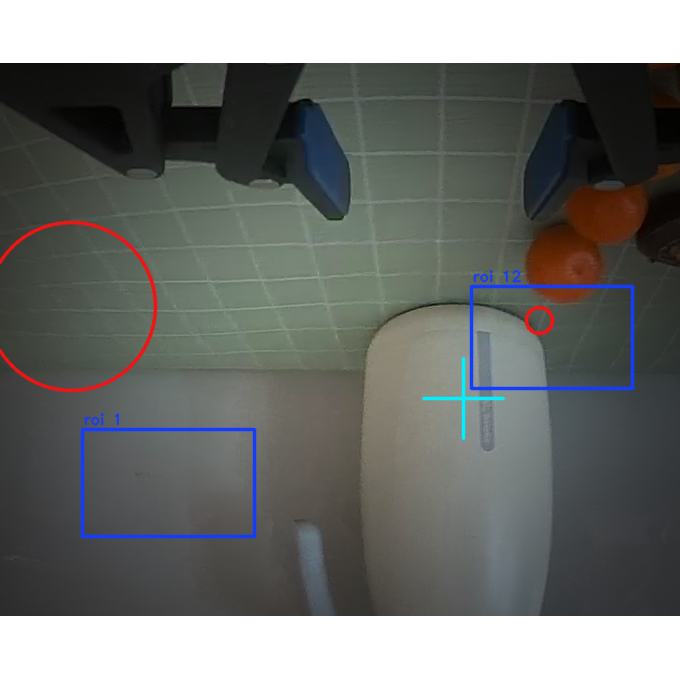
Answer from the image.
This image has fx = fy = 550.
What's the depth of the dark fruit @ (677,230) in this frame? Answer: 241 mm
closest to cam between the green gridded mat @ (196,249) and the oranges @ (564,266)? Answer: The oranges
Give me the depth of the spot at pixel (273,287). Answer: 367 mm
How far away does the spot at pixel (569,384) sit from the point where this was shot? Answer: 464 mm
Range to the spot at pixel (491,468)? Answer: 315 mm
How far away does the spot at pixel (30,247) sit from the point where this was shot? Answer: 342 mm
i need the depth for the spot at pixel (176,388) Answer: 510 mm
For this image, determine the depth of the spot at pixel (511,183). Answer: 263 mm
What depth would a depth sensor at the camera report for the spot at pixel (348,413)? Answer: 479 mm
